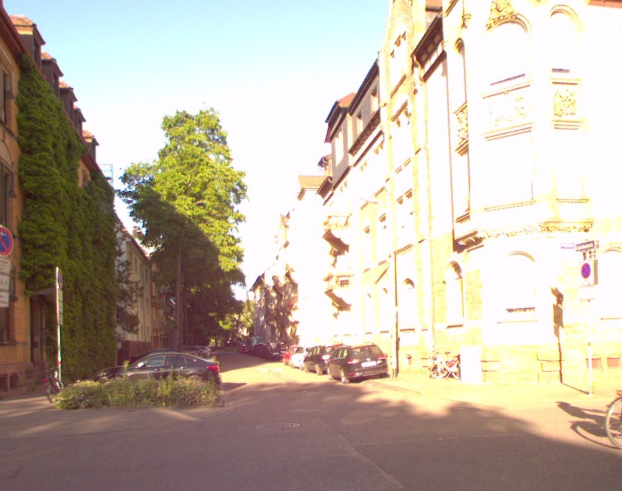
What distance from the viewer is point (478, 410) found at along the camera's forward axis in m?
10.5

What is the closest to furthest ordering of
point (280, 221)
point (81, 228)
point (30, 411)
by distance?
point (30, 411) → point (81, 228) → point (280, 221)

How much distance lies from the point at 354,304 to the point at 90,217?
1501cm

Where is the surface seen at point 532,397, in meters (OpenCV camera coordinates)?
(5.32, 3.61, 13.25)

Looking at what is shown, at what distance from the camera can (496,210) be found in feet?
57.3

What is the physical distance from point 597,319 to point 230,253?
2458 cm

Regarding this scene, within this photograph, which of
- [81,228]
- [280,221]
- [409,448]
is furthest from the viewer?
[280,221]

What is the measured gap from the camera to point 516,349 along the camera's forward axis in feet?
55.1

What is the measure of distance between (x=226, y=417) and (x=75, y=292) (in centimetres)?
1694

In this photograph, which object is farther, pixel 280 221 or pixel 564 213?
pixel 280 221

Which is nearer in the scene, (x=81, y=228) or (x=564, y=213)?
(x=564, y=213)

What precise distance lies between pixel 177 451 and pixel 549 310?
41.9 ft

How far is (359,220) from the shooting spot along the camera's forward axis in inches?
1288

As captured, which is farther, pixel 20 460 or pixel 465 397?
pixel 465 397

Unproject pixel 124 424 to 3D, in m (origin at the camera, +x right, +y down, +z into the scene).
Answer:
(-3.84, 3.62, 11.07)

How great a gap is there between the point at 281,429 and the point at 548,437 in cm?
398

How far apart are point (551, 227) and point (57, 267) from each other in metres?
16.4

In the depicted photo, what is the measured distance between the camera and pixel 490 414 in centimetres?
1000

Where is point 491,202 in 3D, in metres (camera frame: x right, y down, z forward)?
(5.55, -1.21, 17.80)

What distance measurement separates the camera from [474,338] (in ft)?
60.1

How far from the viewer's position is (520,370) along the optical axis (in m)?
16.6

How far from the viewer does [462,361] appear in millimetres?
18196

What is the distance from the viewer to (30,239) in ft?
62.6
